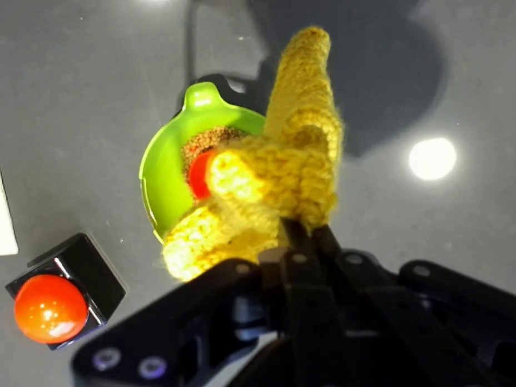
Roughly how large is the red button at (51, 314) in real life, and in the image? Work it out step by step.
Real span ~ 8.5 cm
Endpoints: (51, 274), (51, 343)
Span in the image = 343 - 274 = 69 px
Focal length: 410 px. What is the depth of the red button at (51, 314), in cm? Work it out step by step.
Distance = focal length * real span / span in the image = 410 * 8.5 / 69 = 50.5 cm
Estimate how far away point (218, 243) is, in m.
0.186
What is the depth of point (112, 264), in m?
0.576
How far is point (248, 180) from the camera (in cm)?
16.8
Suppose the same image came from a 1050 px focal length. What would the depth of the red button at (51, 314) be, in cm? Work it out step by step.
Distance = focal length * real span / span in the image = 1050 * 8.5 / 69 = 129.3 cm
